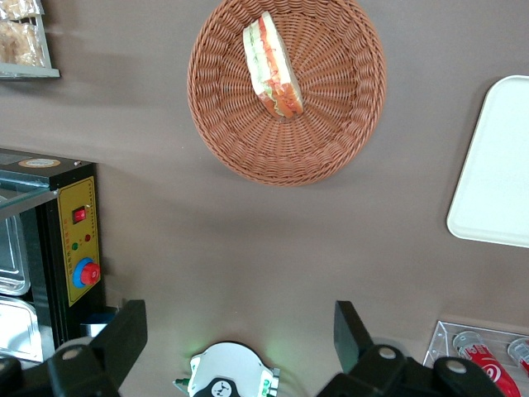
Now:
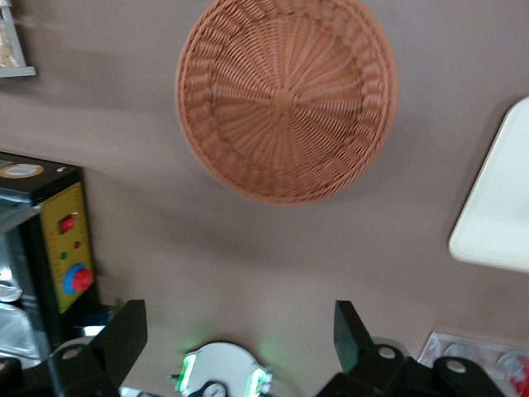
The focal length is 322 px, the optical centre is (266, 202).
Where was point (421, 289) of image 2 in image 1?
[423, 274]
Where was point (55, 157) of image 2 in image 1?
[72, 154]
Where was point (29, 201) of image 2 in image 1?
[47, 185]
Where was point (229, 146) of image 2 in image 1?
[236, 134]
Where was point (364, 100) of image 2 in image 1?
[357, 86]
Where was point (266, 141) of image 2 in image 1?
[269, 129]
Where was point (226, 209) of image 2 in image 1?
[232, 199]
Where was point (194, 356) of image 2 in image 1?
[199, 359]
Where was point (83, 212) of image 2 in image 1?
[94, 206]
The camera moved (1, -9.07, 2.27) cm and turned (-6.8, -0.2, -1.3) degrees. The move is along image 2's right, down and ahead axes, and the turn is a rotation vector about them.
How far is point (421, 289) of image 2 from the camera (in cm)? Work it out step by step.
Match in image 1: (423, 274)
Lens distortion: small
Without the rotation = (423, 274) rotated by (6.8, 0.2, 1.3) degrees = (420, 238)
Disparity in y = 238 - 289 = -51 px
Pixels from centre = 238 - 202 = 36 px
Depth = (focal length × move down - pixels from centre × move ahead) / disparity = (322 × (-9.07) - 36 × 2.27) / (-51) = (-2920.54 - 81.72) / (-51) = -3002.26 / (-51) = 58.9 cm
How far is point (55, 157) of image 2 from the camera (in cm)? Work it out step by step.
Match in image 1: (72, 154)
Lens distortion: small
Without the rotation = (72, 154) rotated by (6.8, 0.2, 1.3) degrees = (70, 110)
Disparity in y = 110 - 157 = -47 px
Pixels from centre = 110 - 202 = -92 px
Depth = (focal length × move down - pixels from centre × move ahead) / disparity = (322 × (-9.07) - (-92) × 2.27) / (-47) = (-2920.54 - (-208.84)) / (-47) = -2711.7 / (-47) = 57.7 cm
